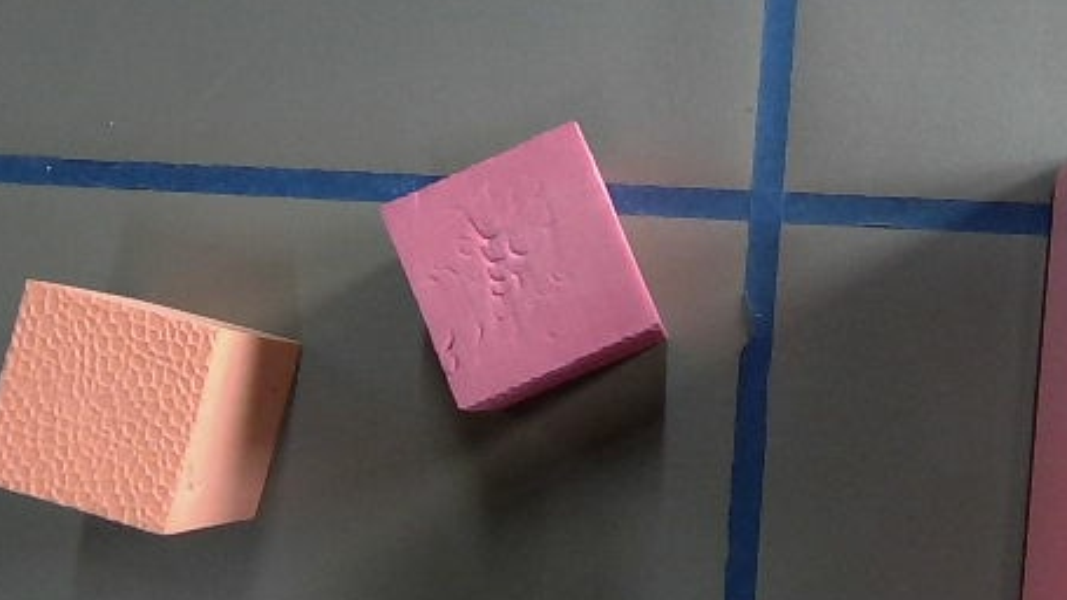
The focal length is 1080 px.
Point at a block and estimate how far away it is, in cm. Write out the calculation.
Pixel: (519, 266)
Edge pixels: (423, 312), (622, 229)
Apparent size = √((622 - 423)² + (312 - 229)²) = 216 px
True size ≈ 5.9 cm
Depth = focal length · true size / apparent size = 1080 · 5.9 / 216 = 29.5 cm
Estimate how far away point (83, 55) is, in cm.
37.5
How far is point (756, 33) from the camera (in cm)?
35.0
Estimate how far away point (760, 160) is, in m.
0.348
